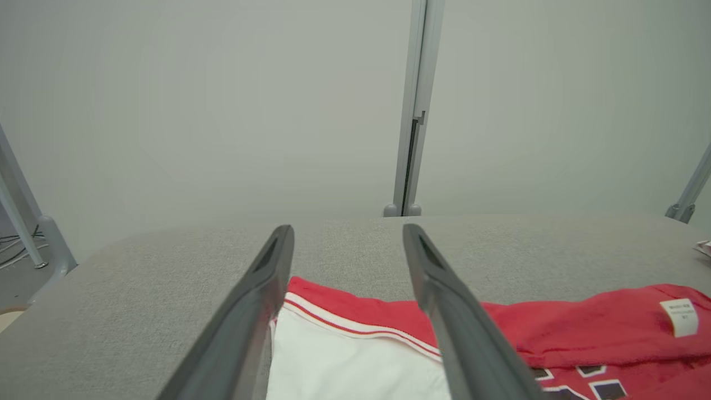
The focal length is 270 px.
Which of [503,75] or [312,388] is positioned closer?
[312,388]

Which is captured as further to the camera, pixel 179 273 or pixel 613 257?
pixel 613 257

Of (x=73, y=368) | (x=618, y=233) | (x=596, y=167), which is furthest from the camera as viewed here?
(x=596, y=167)

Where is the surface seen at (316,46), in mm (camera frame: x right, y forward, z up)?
(-88, 643, 356)

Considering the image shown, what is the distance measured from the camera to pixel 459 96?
2.355ft

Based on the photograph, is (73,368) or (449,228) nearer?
(73,368)

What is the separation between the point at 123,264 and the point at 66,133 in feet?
1.81

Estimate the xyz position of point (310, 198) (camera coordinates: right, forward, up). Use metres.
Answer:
(-0.125, 0.795, 0.006)

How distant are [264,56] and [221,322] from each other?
702 mm

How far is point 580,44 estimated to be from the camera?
68.9 cm

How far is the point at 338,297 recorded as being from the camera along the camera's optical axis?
26.7cm

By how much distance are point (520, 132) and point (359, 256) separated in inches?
26.56

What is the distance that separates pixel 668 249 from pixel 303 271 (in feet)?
1.88

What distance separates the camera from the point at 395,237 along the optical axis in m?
0.41

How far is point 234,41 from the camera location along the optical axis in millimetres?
621

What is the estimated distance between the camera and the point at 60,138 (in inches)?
25.63

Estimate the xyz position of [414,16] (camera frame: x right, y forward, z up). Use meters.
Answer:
(0.140, 0.640, 0.425)

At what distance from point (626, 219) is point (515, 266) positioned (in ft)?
1.25

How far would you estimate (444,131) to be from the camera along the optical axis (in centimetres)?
75.3

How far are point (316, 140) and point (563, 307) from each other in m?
0.62

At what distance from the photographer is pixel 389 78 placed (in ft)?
2.26

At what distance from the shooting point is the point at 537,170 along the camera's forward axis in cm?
82.6

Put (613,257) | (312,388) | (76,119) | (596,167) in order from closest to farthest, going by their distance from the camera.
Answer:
(312,388), (613,257), (76,119), (596,167)
